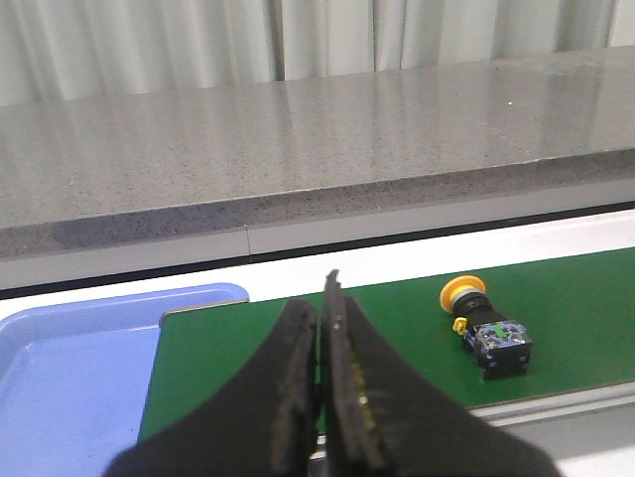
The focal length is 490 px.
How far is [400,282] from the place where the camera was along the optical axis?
18.04 inches

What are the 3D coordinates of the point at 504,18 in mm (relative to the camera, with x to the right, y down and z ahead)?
(464, -493, 1223)

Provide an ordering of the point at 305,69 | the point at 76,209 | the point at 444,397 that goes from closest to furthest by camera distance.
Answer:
the point at 444,397
the point at 76,209
the point at 305,69

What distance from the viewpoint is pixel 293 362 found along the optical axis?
86mm

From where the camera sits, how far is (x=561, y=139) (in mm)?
680

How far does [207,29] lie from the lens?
3.598ft

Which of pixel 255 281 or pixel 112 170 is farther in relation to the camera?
pixel 112 170

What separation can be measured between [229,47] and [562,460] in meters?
1.042

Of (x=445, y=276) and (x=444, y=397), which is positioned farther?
(x=445, y=276)

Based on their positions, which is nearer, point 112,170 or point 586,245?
point 586,245

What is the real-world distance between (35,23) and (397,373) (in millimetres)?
1229

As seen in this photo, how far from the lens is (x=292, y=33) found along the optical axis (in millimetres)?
1130

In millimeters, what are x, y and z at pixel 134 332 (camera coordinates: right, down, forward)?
(-196, 123, 521)

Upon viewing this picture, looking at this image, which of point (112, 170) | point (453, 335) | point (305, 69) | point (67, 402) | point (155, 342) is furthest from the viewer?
point (305, 69)

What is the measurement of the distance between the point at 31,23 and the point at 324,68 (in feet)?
2.136

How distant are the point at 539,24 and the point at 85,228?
1.162m

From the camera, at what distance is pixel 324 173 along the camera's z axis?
2.110ft

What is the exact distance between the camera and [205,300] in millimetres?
533

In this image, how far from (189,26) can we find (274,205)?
677 millimetres

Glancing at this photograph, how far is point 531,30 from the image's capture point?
1237 mm

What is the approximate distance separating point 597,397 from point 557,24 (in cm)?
113.8

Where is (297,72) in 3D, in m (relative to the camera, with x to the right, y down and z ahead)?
(-0.052, -0.350, 1.184)

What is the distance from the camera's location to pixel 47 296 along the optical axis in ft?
1.948
